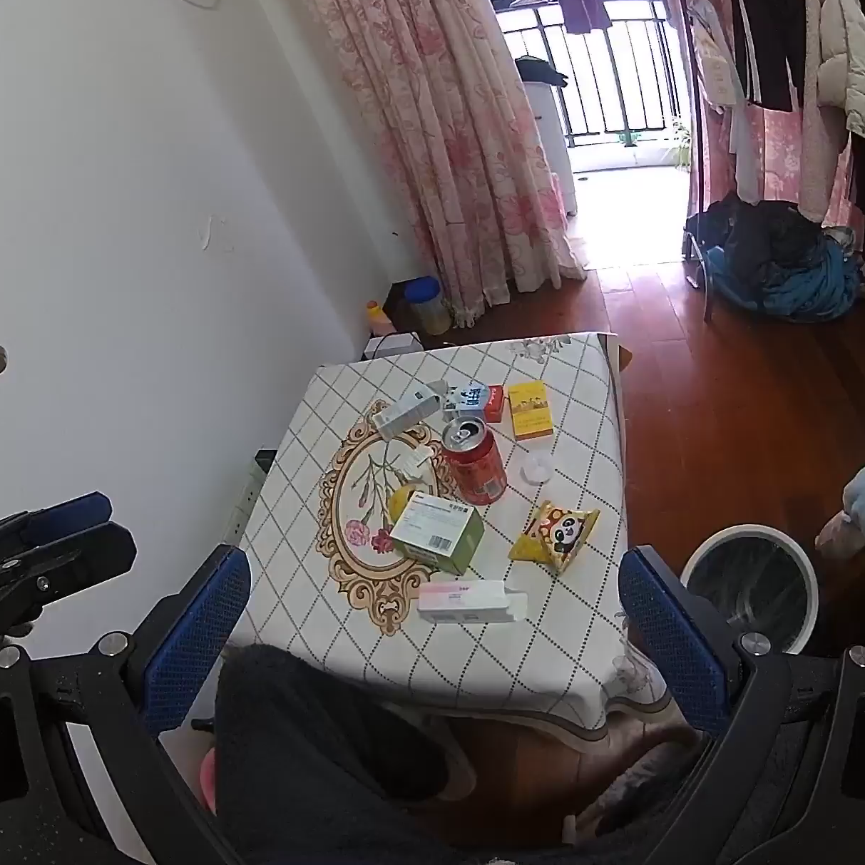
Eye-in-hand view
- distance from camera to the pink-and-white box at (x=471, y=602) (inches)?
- 17.3 inches
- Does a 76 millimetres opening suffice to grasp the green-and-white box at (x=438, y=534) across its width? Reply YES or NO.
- NO
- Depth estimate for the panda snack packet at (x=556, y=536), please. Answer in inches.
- 18.0 inches
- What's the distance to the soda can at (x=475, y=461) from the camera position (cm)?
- 50.4 centimetres
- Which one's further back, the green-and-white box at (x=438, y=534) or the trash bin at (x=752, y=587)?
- The trash bin
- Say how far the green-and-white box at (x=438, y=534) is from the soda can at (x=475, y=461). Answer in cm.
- 9.4 centimetres
